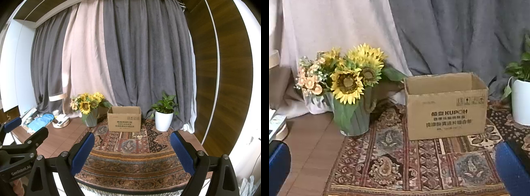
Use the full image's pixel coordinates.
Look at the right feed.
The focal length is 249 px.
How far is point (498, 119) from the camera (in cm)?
76.6
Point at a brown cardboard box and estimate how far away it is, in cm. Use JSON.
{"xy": [446, 107], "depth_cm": 66.4}
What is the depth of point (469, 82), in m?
0.793
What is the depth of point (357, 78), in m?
0.622
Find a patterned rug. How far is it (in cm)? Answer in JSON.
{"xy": [428, 185], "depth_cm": 51.9}
